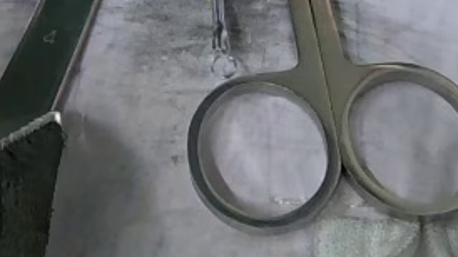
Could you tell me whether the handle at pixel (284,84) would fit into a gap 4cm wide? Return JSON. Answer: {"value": true}
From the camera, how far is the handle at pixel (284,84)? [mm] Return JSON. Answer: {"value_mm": 103}
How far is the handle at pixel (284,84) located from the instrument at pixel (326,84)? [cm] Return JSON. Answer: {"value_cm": 0.7}
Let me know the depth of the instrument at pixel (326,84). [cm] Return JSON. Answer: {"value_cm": 10.3}
